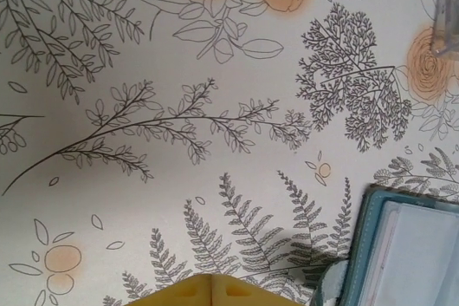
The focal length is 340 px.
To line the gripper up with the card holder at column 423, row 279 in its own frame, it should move 131 mm right and 79 mm down.
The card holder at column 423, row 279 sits 174 mm from the gripper's fingertips.
